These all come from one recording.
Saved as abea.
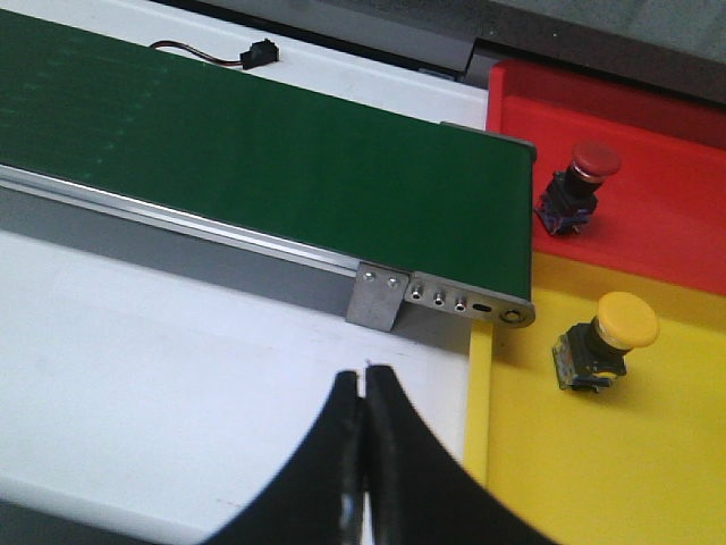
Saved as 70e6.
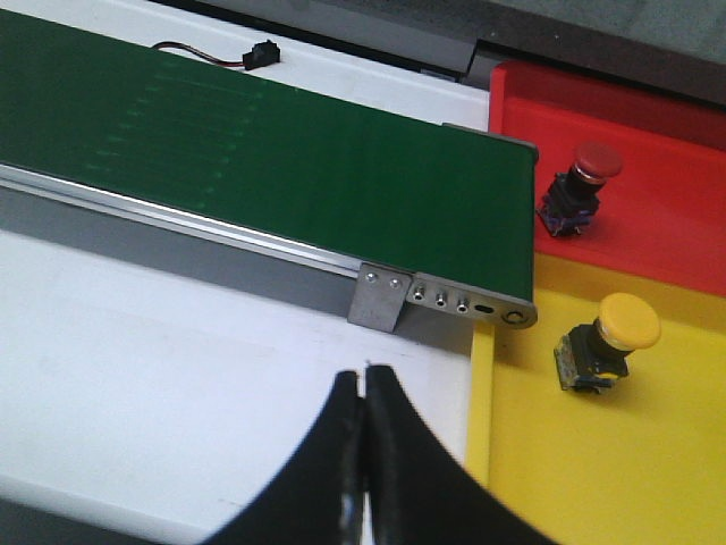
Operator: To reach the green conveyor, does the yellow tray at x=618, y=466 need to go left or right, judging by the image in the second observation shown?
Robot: left
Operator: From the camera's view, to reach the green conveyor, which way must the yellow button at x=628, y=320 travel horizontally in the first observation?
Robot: left
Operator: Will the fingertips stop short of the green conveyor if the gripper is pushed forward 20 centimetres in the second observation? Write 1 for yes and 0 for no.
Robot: 1
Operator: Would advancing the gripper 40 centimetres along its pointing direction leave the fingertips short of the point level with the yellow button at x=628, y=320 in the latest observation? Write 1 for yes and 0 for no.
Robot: 0
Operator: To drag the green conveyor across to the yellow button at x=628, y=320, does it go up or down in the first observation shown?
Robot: down
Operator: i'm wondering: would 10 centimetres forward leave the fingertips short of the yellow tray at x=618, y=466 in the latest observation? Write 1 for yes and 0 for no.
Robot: 1
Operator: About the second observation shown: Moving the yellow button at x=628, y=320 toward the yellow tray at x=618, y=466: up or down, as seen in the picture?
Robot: down
